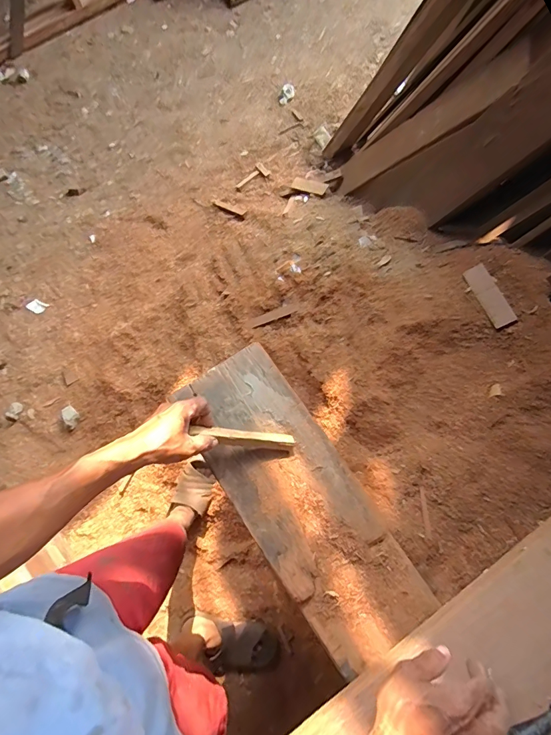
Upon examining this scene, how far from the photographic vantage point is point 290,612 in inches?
45.76

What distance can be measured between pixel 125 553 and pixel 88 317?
109.9 cm

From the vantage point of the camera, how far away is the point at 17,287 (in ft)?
5.19

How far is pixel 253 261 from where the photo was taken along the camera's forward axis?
4.234ft

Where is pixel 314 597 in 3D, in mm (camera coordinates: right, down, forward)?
(59, 349, 601)

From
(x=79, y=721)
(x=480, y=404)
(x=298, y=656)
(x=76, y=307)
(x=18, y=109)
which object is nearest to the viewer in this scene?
(x=79, y=721)

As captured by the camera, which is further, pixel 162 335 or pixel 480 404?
pixel 162 335

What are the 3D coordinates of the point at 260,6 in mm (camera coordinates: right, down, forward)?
(-77, -1847, 2027)

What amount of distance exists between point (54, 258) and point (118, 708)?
5.579ft

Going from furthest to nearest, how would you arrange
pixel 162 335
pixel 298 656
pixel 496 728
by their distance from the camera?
pixel 162 335 > pixel 298 656 > pixel 496 728

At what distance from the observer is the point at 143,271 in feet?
5.13

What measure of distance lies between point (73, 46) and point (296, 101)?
1225mm

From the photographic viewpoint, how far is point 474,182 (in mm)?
934

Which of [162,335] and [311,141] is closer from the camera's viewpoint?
[162,335]

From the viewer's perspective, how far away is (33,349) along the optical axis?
1.51 meters

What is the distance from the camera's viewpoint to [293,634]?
1137 mm

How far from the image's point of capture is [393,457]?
85.8cm

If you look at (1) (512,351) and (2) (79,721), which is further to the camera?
(1) (512,351)

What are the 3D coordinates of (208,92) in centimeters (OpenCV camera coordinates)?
(-31.7, -130.3, 187.6)

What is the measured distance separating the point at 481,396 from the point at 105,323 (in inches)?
51.10

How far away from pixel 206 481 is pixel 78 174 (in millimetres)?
1487

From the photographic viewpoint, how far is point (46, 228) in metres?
1.68

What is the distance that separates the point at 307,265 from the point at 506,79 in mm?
621
